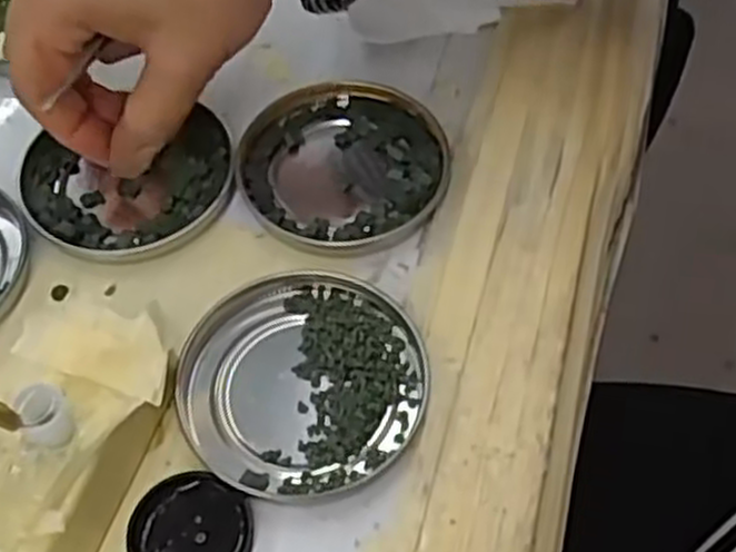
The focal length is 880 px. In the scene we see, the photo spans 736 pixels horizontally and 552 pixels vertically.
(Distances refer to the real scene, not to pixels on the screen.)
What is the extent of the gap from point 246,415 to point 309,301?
0.153 feet

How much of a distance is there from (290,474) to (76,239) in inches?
4.79

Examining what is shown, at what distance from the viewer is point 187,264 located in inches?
12.65

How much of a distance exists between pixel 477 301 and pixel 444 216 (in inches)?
1.55

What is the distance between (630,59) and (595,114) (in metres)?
0.046

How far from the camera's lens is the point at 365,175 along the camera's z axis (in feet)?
1.101

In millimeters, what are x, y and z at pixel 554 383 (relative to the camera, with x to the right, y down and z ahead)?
(62, 35, 291)

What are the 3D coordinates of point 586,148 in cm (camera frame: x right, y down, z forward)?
(8.6, -5.0, 34.4)

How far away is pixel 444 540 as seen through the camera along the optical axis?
0.264 metres

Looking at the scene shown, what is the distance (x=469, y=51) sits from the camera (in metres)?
0.376

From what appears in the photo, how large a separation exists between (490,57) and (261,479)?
0.202m

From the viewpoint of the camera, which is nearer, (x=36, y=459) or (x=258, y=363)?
(x=36, y=459)

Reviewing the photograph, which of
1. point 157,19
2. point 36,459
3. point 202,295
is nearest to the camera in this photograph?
point 36,459

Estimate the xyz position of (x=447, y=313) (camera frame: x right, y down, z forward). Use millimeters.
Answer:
(28, 13, 306)

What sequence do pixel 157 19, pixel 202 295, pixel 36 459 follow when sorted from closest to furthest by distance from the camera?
pixel 36 459
pixel 157 19
pixel 202 295

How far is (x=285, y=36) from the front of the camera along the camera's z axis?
0.376m

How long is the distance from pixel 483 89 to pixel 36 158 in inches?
7.11

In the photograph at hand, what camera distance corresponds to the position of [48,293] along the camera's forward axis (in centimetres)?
31.4

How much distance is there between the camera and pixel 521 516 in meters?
0.267

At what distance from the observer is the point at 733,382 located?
112.9 centimetres

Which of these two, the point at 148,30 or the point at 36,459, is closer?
the point at 36,459

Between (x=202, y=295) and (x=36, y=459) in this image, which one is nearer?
(x=36, y=459)

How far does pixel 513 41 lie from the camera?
37.4 cm
